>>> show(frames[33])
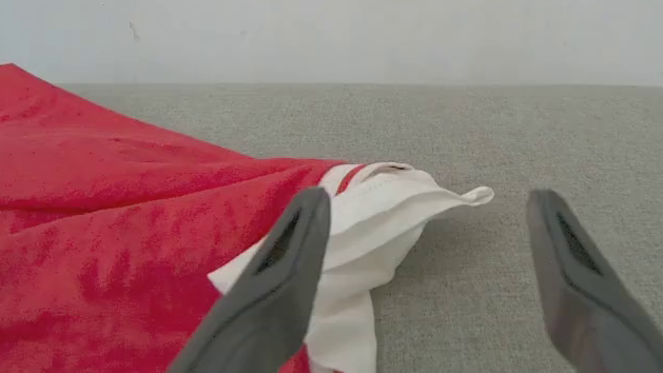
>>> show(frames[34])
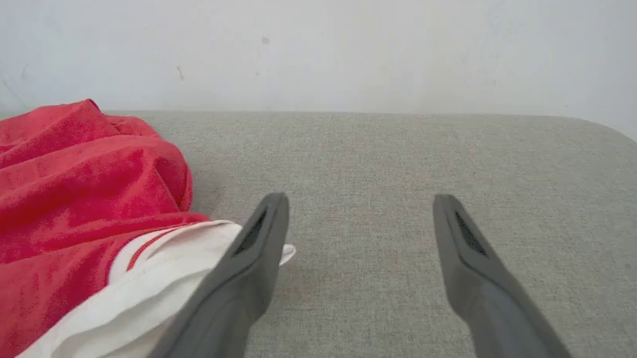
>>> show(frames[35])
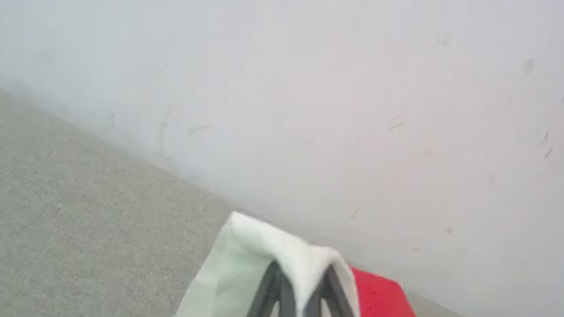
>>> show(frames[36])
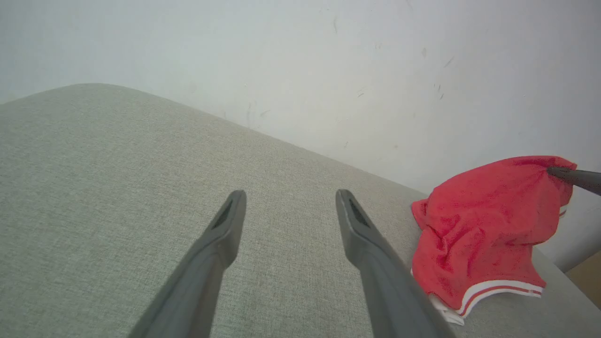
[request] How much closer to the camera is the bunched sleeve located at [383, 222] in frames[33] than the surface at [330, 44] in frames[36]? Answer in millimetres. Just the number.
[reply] 281
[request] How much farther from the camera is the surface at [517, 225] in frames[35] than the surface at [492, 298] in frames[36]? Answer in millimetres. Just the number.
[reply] 317
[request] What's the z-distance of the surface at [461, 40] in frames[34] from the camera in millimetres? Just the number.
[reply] 469
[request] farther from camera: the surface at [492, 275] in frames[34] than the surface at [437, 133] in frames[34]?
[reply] No.
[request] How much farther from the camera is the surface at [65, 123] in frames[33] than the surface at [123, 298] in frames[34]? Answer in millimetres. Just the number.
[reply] 168
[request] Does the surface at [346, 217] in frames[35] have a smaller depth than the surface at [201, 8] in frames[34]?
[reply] No.
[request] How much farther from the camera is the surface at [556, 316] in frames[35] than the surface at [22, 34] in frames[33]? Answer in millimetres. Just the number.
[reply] 95
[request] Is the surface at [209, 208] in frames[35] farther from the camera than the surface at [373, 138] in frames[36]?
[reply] No.
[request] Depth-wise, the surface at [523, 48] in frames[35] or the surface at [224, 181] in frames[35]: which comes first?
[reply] surface at [523, 48] in frames[35]
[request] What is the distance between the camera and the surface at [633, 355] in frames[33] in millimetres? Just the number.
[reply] 66
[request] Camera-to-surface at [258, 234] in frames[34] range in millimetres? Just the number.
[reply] 96
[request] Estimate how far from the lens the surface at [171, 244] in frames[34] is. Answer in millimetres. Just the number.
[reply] 192
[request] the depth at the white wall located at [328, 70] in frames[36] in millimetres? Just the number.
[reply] 523
